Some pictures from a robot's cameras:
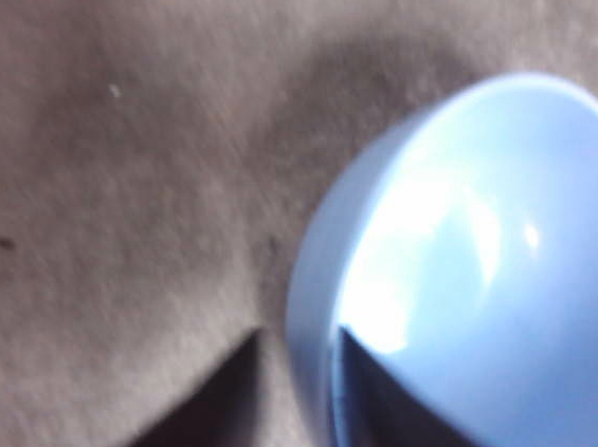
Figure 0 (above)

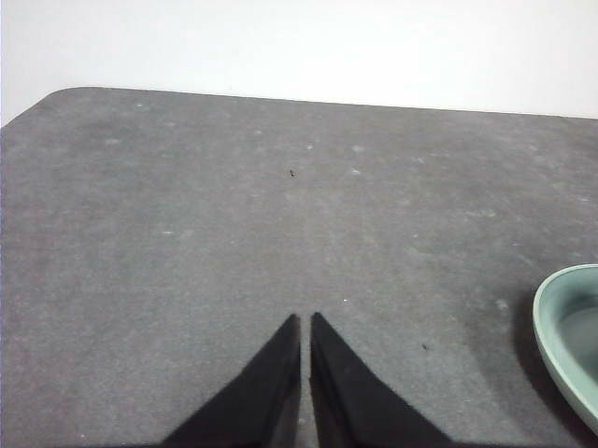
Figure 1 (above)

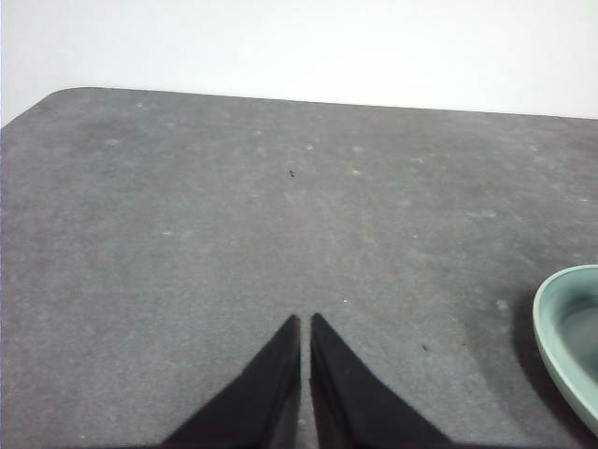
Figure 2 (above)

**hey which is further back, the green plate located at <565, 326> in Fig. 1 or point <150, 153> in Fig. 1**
Point <150, 153> in Fig. 1

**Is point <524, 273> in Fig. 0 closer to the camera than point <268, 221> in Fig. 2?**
Yes

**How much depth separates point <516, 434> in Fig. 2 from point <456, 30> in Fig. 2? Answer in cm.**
44.1 centimetres

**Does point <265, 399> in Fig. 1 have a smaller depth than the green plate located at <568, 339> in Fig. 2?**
Yes

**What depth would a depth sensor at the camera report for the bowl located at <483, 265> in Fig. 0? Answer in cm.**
17.5 centimetres

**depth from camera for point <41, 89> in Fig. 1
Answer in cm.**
65.7 centimetres

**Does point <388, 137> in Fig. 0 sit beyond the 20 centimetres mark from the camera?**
No

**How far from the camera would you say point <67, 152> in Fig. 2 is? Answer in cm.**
46.7 centimetres

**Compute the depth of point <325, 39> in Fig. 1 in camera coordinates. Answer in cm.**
65.9 centimetres

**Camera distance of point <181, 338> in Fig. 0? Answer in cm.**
14.5 centimetres

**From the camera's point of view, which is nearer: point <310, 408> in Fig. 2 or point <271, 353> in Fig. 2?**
Point <271, 353> in Fig. 2

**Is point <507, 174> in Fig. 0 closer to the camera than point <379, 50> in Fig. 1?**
Yes

